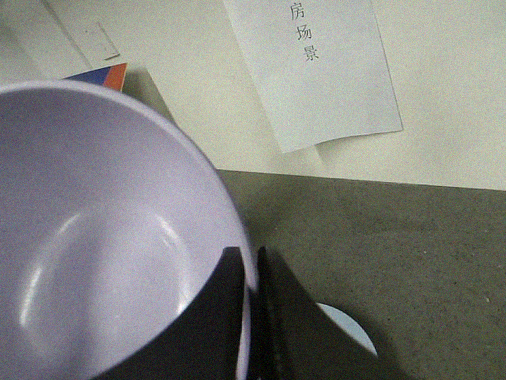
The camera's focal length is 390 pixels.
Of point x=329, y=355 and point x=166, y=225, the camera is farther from point x=166, y=225.
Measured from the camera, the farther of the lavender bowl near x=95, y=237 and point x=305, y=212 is point x=305, y=212.
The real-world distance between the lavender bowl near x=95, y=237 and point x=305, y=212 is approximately 0.60 m.
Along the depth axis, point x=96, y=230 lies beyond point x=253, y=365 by 0.07 m.
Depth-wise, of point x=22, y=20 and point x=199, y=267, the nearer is point x=199, y=267.
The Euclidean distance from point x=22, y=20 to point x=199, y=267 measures 1.23 m.
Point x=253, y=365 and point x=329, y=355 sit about 0.04 m from each other.
